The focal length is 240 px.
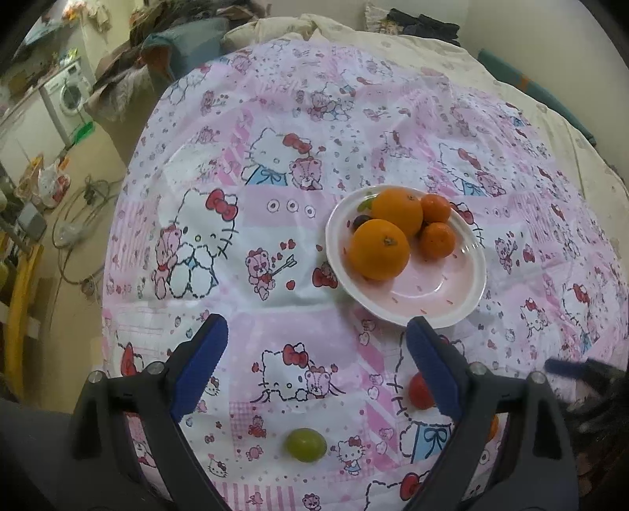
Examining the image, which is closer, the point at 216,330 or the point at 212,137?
the point at 216,330

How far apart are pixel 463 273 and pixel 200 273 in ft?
0.97

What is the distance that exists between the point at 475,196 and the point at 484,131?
10.65 inches

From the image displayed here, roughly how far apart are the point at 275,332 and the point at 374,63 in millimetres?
768

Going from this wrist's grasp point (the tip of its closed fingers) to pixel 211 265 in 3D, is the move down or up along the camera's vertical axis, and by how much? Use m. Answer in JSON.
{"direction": "up", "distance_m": 0.021}

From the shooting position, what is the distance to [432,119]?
42.1 cm

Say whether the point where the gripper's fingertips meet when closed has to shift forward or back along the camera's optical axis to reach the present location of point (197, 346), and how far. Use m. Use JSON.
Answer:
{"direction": "back", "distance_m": 0.048}

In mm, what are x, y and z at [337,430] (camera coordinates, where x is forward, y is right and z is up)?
(168, 19, -154)

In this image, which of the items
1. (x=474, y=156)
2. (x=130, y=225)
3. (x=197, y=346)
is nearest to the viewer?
(x=197, y=346)

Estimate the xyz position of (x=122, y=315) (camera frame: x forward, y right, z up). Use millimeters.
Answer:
(208, -224, -74)

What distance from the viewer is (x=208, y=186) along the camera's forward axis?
0.884 feet

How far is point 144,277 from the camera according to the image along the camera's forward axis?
22.0 centimetres

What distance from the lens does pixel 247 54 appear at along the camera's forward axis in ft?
1.31

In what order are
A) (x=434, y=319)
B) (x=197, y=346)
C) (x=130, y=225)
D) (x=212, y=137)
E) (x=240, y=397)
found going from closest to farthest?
(x=197, y=346), (x=240, y=397), (x=434, y=319), (x=130, y=225), (x=212, y=137)

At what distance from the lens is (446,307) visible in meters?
0.23

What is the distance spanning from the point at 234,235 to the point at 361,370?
187mm

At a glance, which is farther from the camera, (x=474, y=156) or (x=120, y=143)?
(x=120, y=143)

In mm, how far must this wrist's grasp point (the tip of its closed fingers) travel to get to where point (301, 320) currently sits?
95

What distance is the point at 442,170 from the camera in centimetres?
35.7

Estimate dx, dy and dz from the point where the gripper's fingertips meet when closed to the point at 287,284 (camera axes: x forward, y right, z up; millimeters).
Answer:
(105, -27, 3)

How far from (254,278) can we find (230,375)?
9.8 centimetres

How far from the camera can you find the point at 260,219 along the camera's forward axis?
0.863 feet

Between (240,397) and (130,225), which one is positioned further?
(130,225)

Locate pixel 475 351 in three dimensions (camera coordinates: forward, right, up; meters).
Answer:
(0.212, 0.178, -0.111)

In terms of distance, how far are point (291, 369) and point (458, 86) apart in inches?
41.50

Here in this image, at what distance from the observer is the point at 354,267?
248 mm

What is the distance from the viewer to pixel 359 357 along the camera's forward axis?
21.1 cm
